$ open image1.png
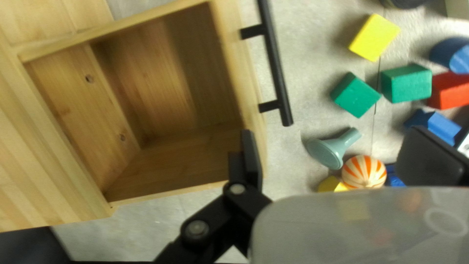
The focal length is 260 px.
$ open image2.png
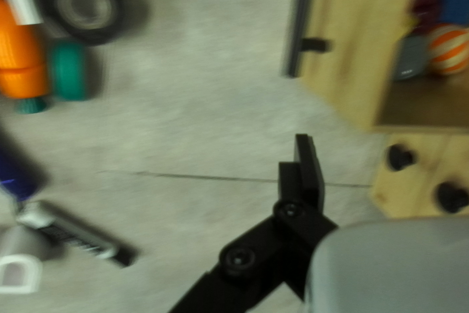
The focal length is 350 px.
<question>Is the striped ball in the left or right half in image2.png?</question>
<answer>right</answer>
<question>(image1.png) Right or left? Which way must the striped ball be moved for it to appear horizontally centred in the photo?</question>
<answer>left</answer>
